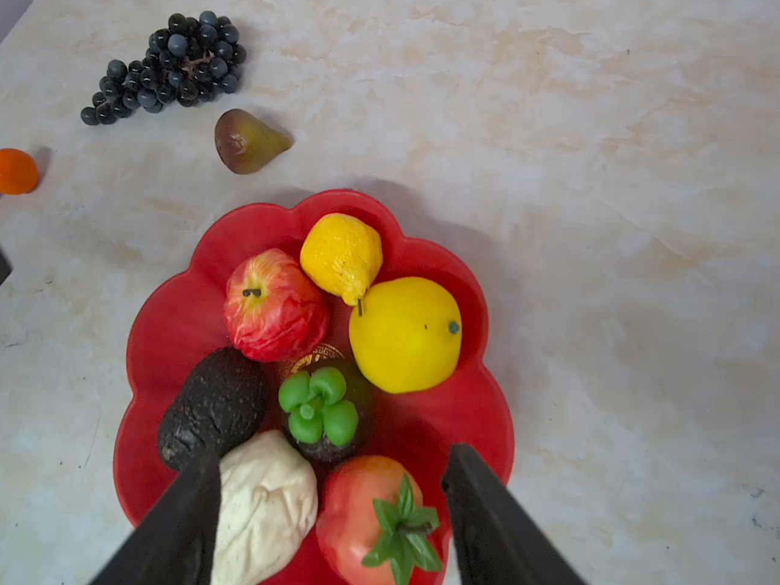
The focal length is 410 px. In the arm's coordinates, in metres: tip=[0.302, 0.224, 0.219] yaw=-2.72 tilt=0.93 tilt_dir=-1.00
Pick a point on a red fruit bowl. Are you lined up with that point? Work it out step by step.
Red fruit bowl: pixel (168, 331)
Where the gripper would land if it went straight down: (388, 463)
Error right in the picture ≈ -0.161 m
Error up in the picture ≈ 0.079 m
Picture right, in the arm's axes = (cos(yaw), sin(yaw)) = (cos(-2.72), sin(-2.72)) = (-0.912, -0.409)
Picture up, in the arm's axes = (-sin(yaw), cos(yaw)) = (0.409, -0.912)
Move = error right · picture right + error up · picture up = -0.161 · (-0.912, -0.409) + 0.079 · (0.409, -0.912) = (0.179, -0.006) m
Goal = tip + move = (0.302, 0.224) + (0.179, -0.006) = (0.481, 0.218) m
Distance to move = √(0.179² + (-0.006)²) = 0.179 m
Lined up (within 0.02 m)? 0.179 ≥ 0.02, so no
